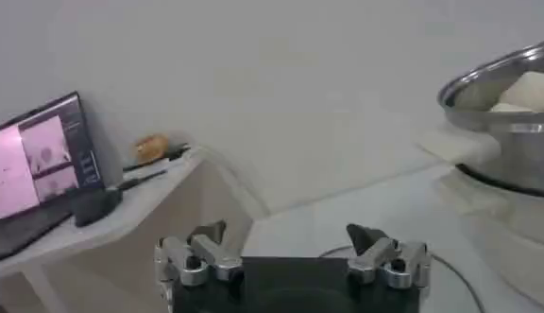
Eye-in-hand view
- farther from camera: the spot at 59,273 or the spot at 399,232?
= spot at 59,273
- Find the distance between the spot at 141,144 and the camera. Answer in metres. Number only.
= 0.680
- how far the spot at 29,22 from the spot at 399,232
Answer in metres. Number only.
= 0.914
- Where along the depth axis is the spot at 29,22, counting from the camera? Answer in metres. Number only.
= 0.723
- Quick one: the spot at 205,142 nearer the lens than the spot at 455,247?
= No
- Let me check the distance from the spot at 59,273 to the spot at 205,142. Answer in metres. Number only.
= 0.620
